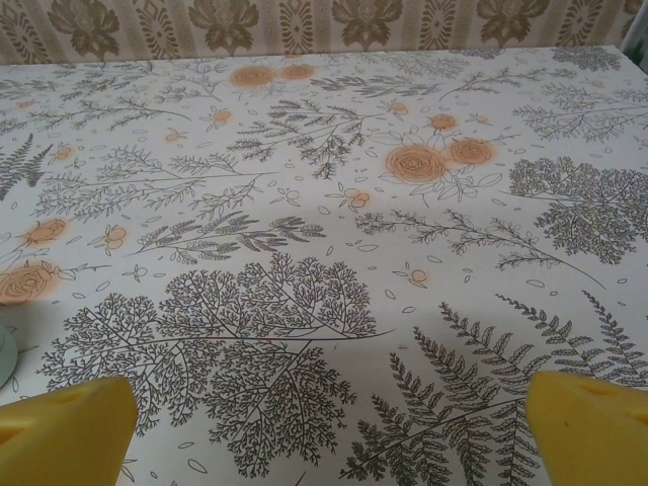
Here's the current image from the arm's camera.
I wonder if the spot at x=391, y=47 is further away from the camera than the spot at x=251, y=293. yes
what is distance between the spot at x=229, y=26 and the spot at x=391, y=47 16.8 centimeters
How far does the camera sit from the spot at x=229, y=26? 39.8 centimeters
